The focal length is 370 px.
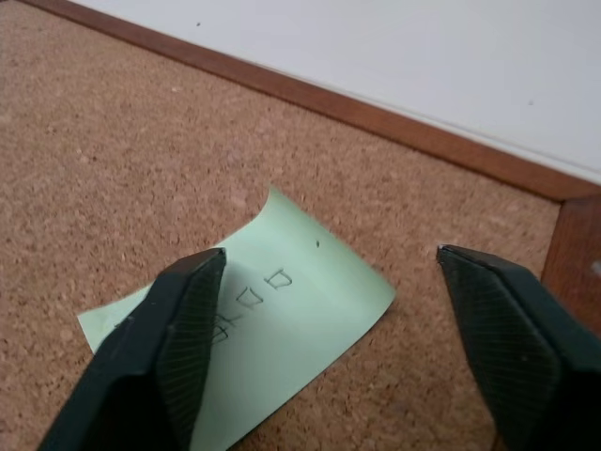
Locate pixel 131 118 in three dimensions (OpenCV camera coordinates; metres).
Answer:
(-0.072, -0.047, 0.161)

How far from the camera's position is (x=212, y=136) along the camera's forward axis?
0.502ft

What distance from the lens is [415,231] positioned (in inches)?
4.75

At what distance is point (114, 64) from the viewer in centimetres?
19.4

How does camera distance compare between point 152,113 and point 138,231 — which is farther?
point 152,113

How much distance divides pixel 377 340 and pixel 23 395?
0.287ft

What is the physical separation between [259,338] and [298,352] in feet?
0.035

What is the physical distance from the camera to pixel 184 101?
171 mm

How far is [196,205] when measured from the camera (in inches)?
5.02

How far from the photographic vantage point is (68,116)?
0.533 ft

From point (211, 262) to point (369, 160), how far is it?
7.9 cm

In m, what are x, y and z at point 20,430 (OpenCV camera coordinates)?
(-0.062, 0.046, 0.082)

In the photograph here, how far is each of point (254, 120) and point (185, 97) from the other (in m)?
0.039

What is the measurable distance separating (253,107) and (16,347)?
0.125 meters

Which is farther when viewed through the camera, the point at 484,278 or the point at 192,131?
the point at 192,131

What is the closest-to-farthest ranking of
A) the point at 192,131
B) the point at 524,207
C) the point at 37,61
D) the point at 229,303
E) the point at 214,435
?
1. the point at 214,435
2. the point at 229,303
3. the point at 524,207
4. the point at 192,131
5. the point at 37,61

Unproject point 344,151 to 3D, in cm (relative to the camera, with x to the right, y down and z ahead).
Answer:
(1.9, -3.0, 14.7)

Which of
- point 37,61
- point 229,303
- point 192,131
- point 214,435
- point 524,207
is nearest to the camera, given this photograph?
point 214,435

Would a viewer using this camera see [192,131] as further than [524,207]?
Yes

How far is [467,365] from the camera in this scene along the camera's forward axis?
0.301 feet

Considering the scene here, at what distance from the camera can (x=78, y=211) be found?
125mm

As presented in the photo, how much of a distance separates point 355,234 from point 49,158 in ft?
0.401

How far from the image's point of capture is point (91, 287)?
10.6 cm
